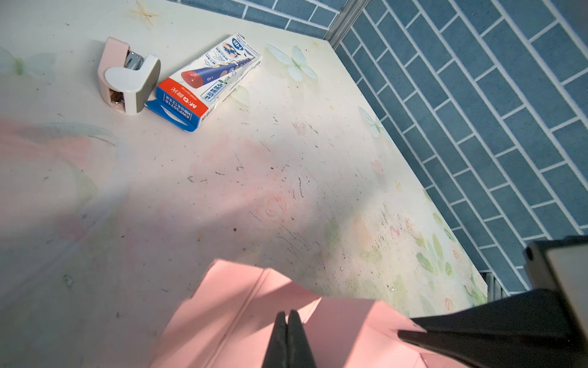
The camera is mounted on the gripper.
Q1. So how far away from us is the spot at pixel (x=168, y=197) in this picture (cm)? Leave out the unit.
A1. 18.6

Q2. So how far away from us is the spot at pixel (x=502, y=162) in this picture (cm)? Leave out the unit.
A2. 46.0

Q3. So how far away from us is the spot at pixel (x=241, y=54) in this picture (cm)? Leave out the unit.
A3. 30.3

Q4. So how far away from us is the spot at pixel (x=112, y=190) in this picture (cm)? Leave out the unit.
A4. 16.6

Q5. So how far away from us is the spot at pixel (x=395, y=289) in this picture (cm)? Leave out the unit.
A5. 30.8

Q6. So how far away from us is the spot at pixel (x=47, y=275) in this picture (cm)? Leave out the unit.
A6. 13.0

